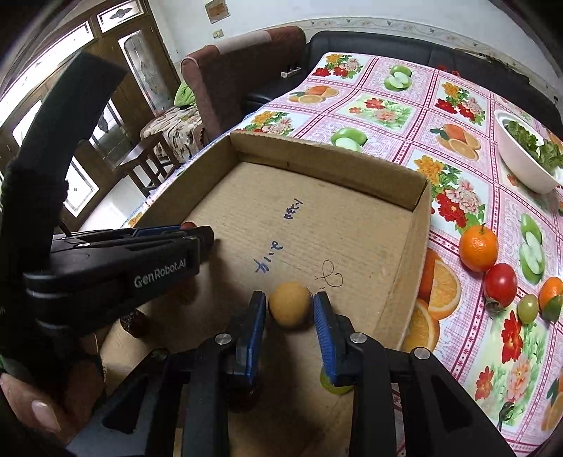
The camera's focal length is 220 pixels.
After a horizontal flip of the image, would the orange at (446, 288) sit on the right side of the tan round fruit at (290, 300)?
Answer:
No.
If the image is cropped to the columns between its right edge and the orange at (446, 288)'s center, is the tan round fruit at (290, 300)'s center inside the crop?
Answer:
No.
